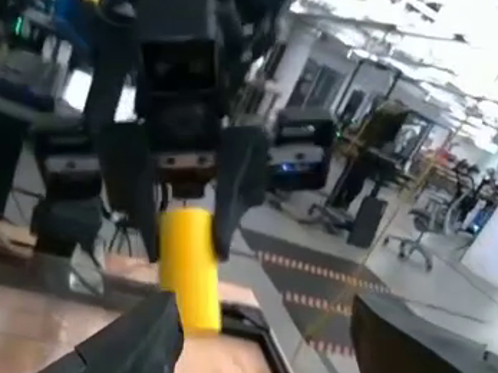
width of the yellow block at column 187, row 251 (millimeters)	28
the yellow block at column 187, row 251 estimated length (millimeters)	61
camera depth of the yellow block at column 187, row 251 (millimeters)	227
